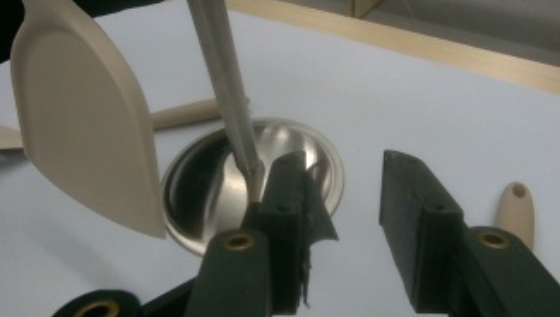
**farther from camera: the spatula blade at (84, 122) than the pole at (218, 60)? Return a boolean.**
False

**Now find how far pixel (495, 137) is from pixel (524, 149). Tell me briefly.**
Approximately 2.5 centimeters.

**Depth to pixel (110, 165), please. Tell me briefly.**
Depth: 16.5 centimeters.

